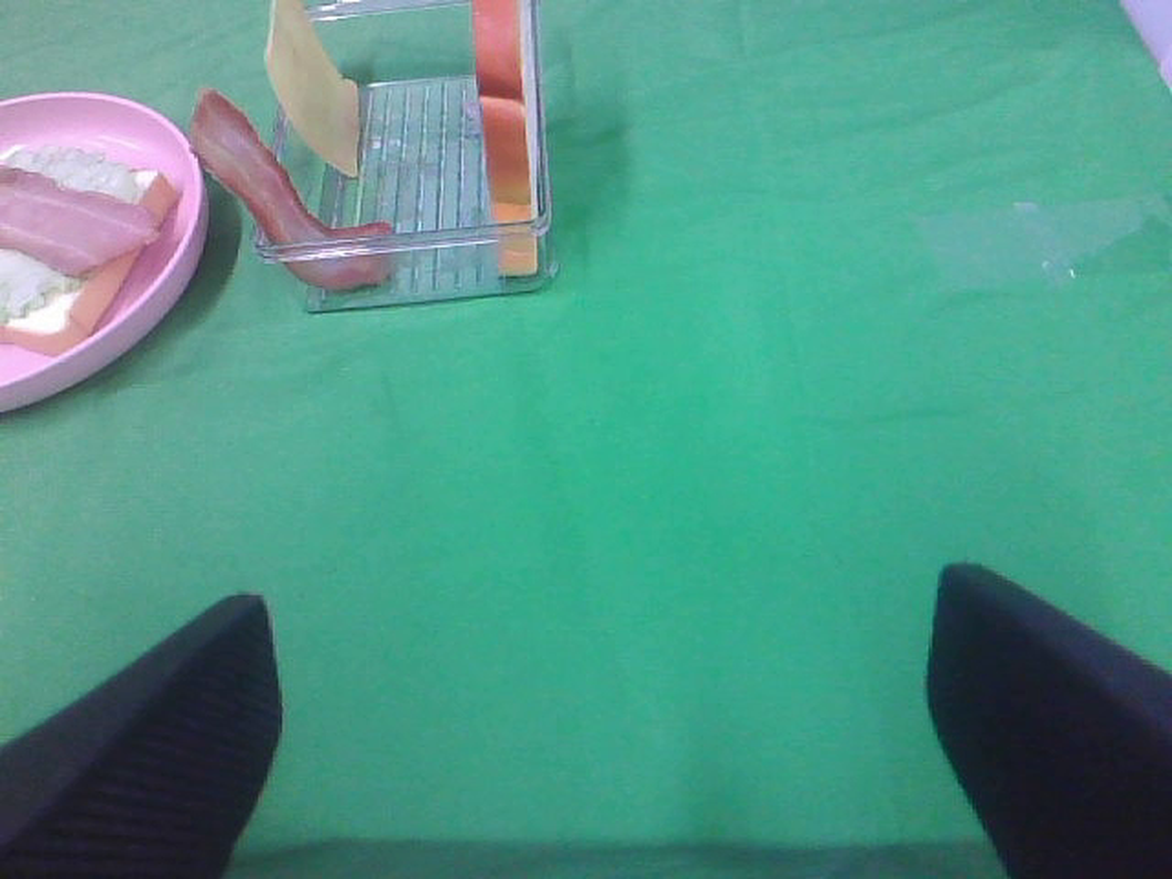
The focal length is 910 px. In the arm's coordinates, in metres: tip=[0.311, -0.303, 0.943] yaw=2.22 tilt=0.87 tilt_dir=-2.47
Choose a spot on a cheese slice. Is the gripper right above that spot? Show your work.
Cheese slice: pixel (319, 99)
Where the gripper would land: (595, 839)
Error right in the picture ~ -0.142 m
Error up in the picture ~ 0.352 m
Picture right, in the arm's axes = (cos(yaw), sin(yaw)) = (cos(2.22), sin(2.22)) = (-0.605, 0.797)
Picture up, in the arm's axes = (-sin(yaw), cos(yaw)) = (-0.797, -0.605)
Move = error right * picture right + error up * picture up = -0.142 * (-0.605, 0.797) + 0.352 * (-0.797, -0.605) = (-0.195, -0.326) m
Goal = tip + move = (0.311, -0.303) + (-0.195, -0.326) = (0.116, -0.629) m
Length of the move = sqrt((-0.195)**2 + (-0.326)**2) = 0.380 m
Lined up (within 0.02 m)? 0.380 >= 0.02, so no
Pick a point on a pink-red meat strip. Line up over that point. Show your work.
Pink-red meat strip: pixel (70, 229)
Where the gripper would land: (595, 839)
Error right in the picture ~ -0.242 m
Error up in the picture ~ 0.257 m
Picture right, in the arm's axes = (cos(yaw), sin(yaw)) = (cos(2.22), sin(2.22)) = (-0.605, 0.797)
Picture up, in the arm's axes = (-sin(yaw), cos(yaw)) = (-0.797, -0.605)
Move = error right * picture right + error up * picture up = -0.242 * (-0.605, 0.797) + 0.257 * (-0.797, -0.605) = (-0.058, -0.348) m
Goal = tip + move = (0.311, -0.303) + (-0.058, -0.348) = (0.253, -0.651) m
Length of the move = sqrt((-0.058)**2 + (-0.348)**2) = 0.353 m
Already lined up (within 0.02 m)? 0.353 >= 0.02, so no
